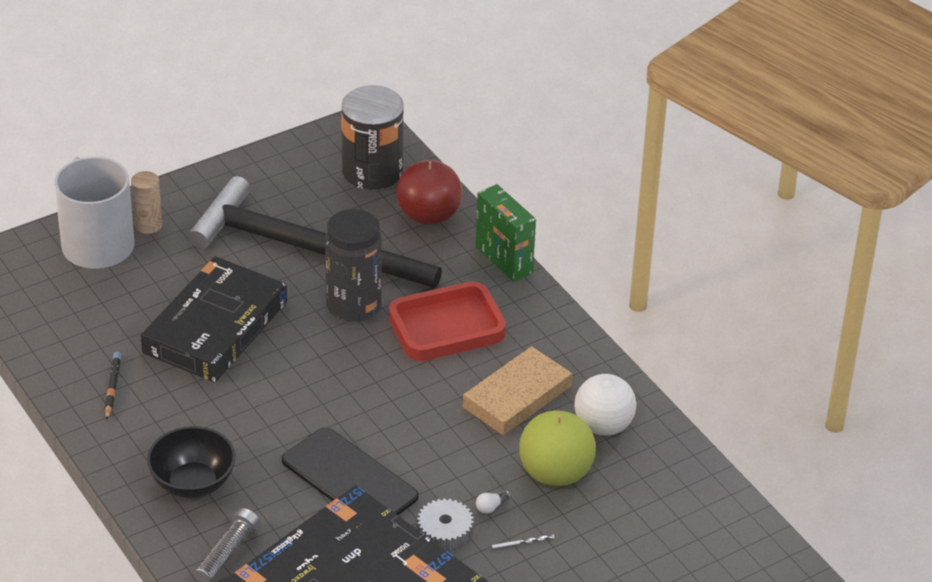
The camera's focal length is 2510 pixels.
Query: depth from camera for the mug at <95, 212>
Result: 2.86 m
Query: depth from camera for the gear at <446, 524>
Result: 2.61 m
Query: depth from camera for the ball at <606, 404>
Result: 2.69 m
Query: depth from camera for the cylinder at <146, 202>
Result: 2.93 m
